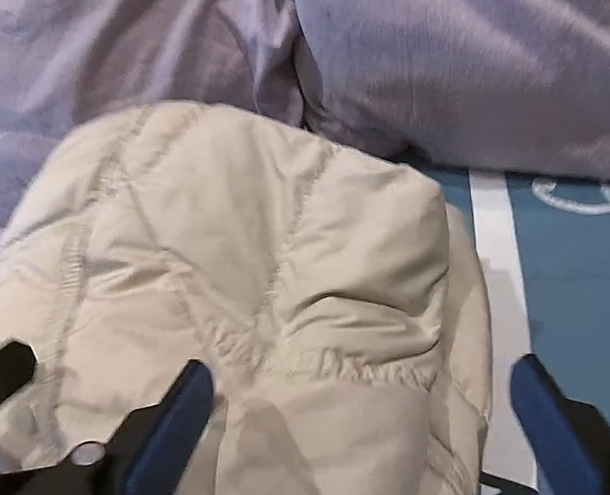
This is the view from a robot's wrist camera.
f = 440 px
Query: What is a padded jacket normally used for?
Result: It is normally worn to keep a person warm.
Query: As seen in the photo, which lies farther from the camera: the point at x=589, y=232 or the pillows at x=540, y=0?
Result: the point at x=589, y=232
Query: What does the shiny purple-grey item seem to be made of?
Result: It seems to be made of a smooth, satin-like fabric.
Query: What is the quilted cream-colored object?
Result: It looks like a folded puffer jacket or similar padded garment.
